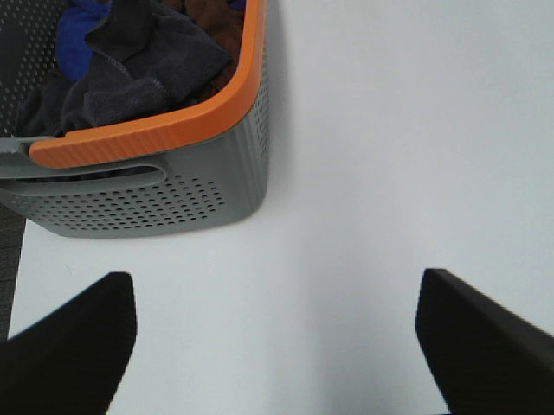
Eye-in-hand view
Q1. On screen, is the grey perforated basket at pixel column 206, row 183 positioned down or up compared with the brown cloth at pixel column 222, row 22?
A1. down

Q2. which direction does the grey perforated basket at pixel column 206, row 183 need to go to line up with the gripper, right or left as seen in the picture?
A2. right

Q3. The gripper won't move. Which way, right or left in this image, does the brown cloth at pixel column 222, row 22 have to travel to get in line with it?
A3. right

